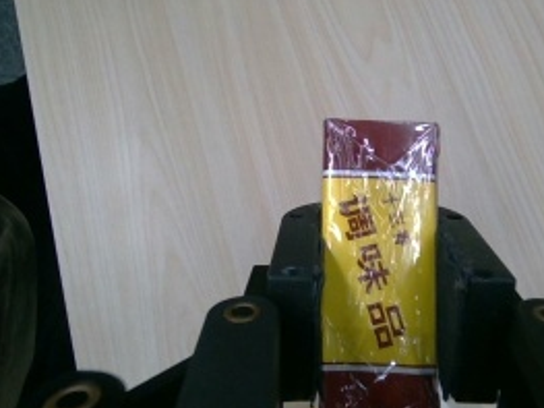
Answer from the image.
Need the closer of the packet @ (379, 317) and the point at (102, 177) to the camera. the packet @ (379, 317)
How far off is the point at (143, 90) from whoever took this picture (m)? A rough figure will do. 0.33 m
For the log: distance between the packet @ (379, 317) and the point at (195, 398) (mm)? 42 mm
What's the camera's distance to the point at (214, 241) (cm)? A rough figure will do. 30 cm
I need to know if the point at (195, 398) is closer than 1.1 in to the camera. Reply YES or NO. NO
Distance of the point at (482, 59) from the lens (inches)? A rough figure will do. 12 in
